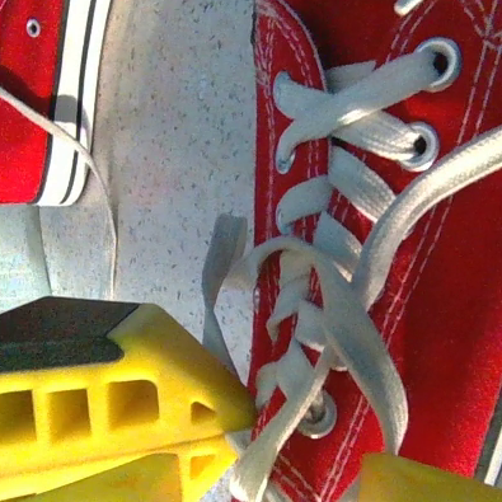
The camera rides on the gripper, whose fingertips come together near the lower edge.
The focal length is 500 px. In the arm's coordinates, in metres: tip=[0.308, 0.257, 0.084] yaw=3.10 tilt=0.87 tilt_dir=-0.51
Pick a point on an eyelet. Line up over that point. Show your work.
Eyelet: pixel (445, 47)
Where the gripper would land: (315, 457)
Gap right in the picture ≈ 0.016 m
Gap up in the picture ≈ 0.081 m
Picture right, in the arm's axes = (cos(yaw), sin(yaw)) = (cos(3.10), sin(3.10)) = (-0.999, 0.042)
Picture up, in the arm's axes = (-sin(yaw), cos(yaw)) = (-0.042, -0.999)
Move = gap right · picture right + gap up · picture up = 0.016 · (-0.999, 0.042) + 0.081 · (-0.042, -0.999) = (-0.019, -0.080) m
New position = tip + move = (0.308, 0.257) + (-0.019, -0.080) = (0.289, 0.177) m
Distance to move = √((-0.019)² + (-0.080)²) = 0.082 m
Lined up before moving (within 0.02 m)? 0.082 ≥ 0.02, so no
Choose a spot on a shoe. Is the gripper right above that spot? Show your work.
Shoe: pixel (27, 37)
Where the gripper would land: (315, 457)
Gap right in the picture ≈ -0.205 m
Gap up in the picture ≈ 0.147 m
Picture right, in the arm's axes = (cos(yaw), sin(yaw)) = (cos(3.10), sin(3.10)) = (-0.999, 0.042)
Picture up, in the arm's axes = (-sin(yaw), cos(yaw)) = (-0.042, -0.999)
Move = gap right · picture right + gap up · picture up = -0.205 · (-0.999, 0.042) + 0.147 · (-0.042, -0.999) = (0.199, -0.155) m
New position = tip + move = (0.308, 0.257) + (0.199, -0.155) = (0.507, 0.102) m
Distance to move = √(0.199² + (-0.155)²) = 0.252 m
Lined up (within 0.02 m)? 0.252 ≥ 0.02, so no
